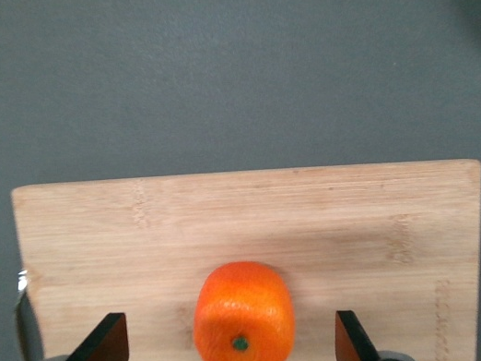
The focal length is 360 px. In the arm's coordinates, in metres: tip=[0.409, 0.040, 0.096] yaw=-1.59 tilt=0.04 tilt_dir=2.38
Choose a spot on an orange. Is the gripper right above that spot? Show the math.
Orange: pixel (245, 320)
Where the gripper would land: (239, 297)
Offset right in the picture ≈ 0.003 m
Offset up in the picture ≈ -0.013 m
Picture right, in the arm's axes = (cos(yaw), sin(yaw)) = (cos(-1.59), sin(-1.59)) = (-0.019, -1.000)
Picture up, in the arm's axes = (-sin(yaw), cos(yaw)) = (1.000, -0.019)
Move = offset right * picture right + offset up * picture up = 0.003 * (-0.019, -1.000) + (-0.013) * (1.000, -0.019) = (-0.013, -0.003) m
Goal = tip + move = (0.409, 0.040) + (-0.013, -0.003) = (0.396, 0.037) m
Length of the move = sqrt((-0.013)^2 + (-0.003)^2) = 0.013 m
Lined up (within 0.02 m)? 0.013 < 0.02, so yes
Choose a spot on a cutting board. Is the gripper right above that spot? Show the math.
Cutting board: pixel (378, 241)
Where the gripper would land: (239, 297)
Offset right in the picture ≈ 0.095 m
Offset up in the picture ≈ 0.021 m
Picture right, in the arm's axes = (cos(yaw), sin(yaw)) = (cos(-1.59), sin(-1.59)) = (-0.019, -1.000)
Picture up, in the arm's axes = (-sin(yaw), cos(yaw)) = (1.000, -0.019)
Move = offset right * picture right + offset up * picture up = 0.095 * (-0.019, -1.000) + 0.021 * (1.000, -0.019) = (0.019, -0.095) m
Goal = tip + move = (0.409, 0.040) + (0.019, -0.095) = (0.428, -0.055) m
Length of the move = sqrt(0.019^2 + (-0.095)^2) = 0.097 m
Lined up (within 0.02 m)? 0.097 >= 0.02, so no
